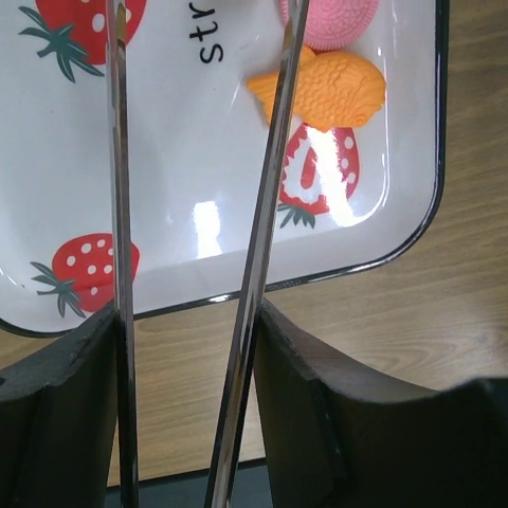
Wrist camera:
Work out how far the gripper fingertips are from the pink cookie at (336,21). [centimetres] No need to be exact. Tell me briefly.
roughly 14 cm
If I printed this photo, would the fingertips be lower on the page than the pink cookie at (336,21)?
yes
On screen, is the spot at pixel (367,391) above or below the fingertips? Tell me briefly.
The spot at pixel (367,391) appears below the fingertips in the picture.
